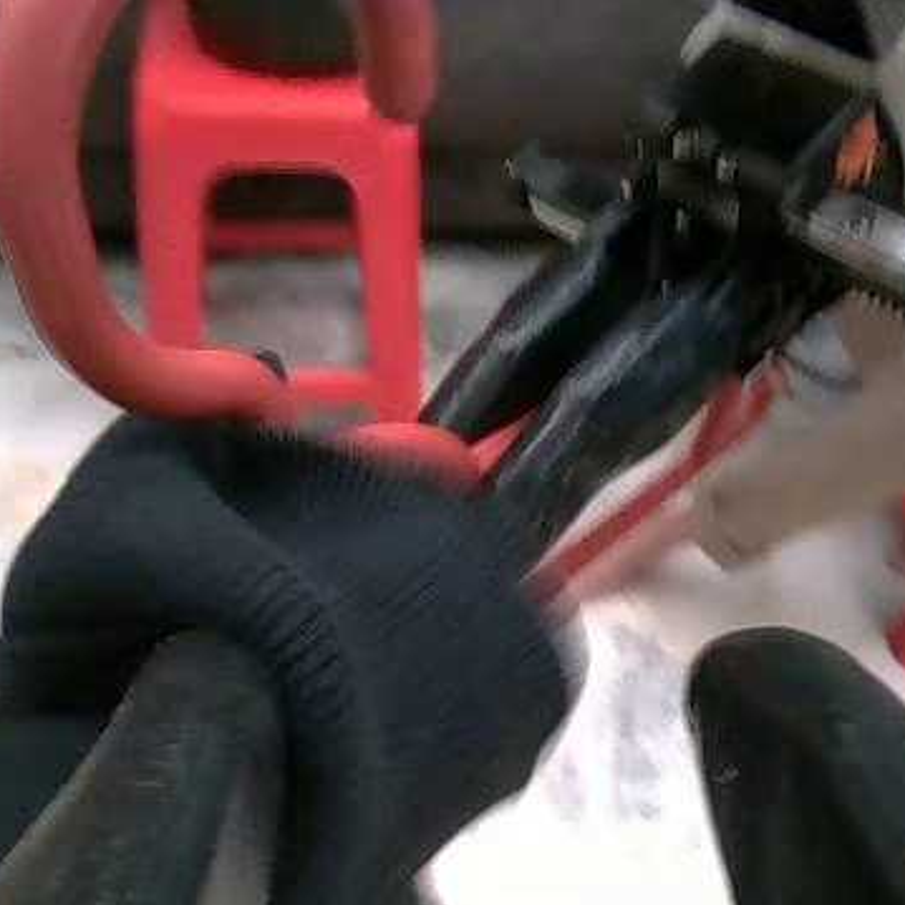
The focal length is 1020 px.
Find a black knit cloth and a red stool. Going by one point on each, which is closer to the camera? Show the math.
Black knit cloth: at (248, 563), depth ≈ 9.5 cm
Red stool: at (213, 122), depth ≈ 92.1 cm
Depths: 9.5 < 92.1
Closer to the camera: black knit cloth
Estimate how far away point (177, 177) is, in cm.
95.3
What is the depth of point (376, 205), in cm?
100.1
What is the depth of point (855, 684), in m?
0.082
